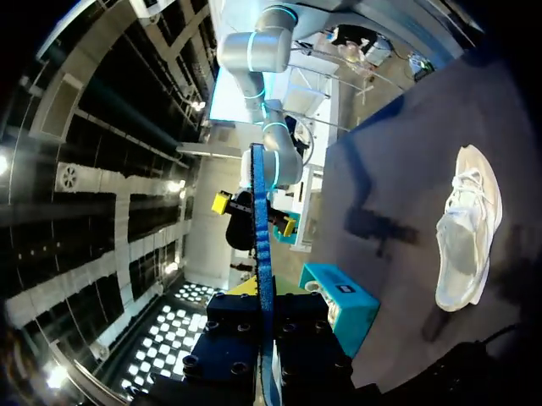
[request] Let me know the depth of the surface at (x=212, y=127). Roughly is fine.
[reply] 7.30 m
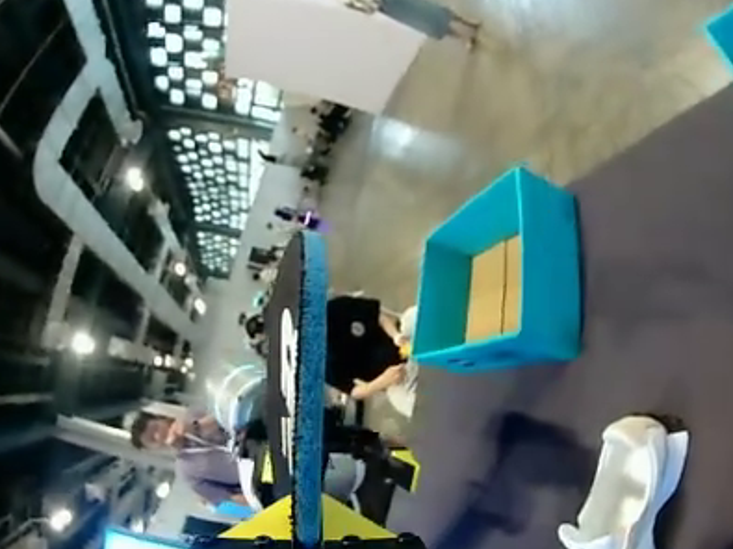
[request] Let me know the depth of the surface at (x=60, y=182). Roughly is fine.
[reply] 4.64 m
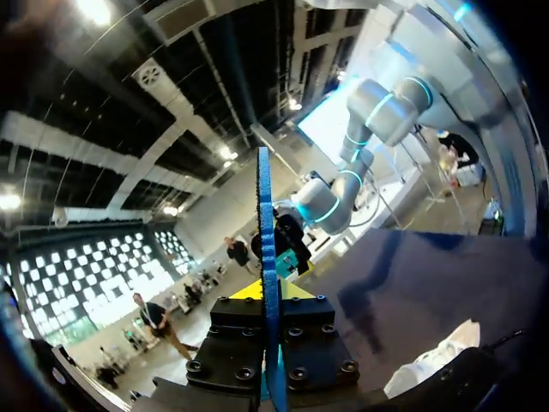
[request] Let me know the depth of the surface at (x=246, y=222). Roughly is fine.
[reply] 8.13 m
